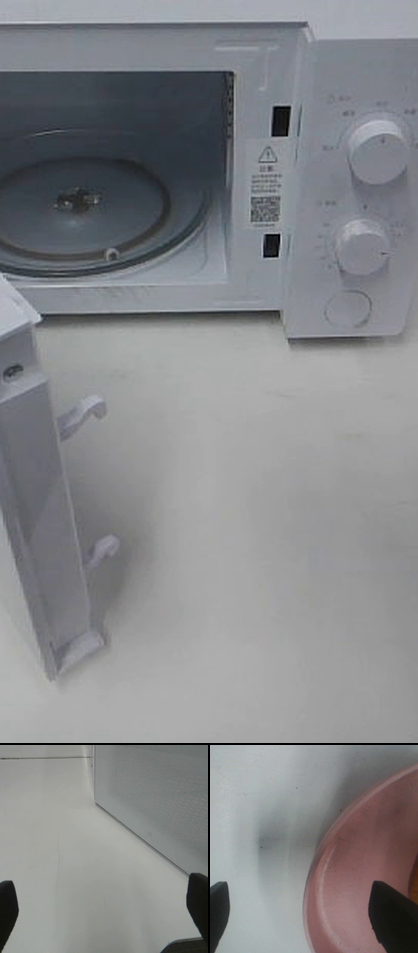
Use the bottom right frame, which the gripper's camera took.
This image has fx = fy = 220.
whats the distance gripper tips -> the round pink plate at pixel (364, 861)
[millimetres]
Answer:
70 mm
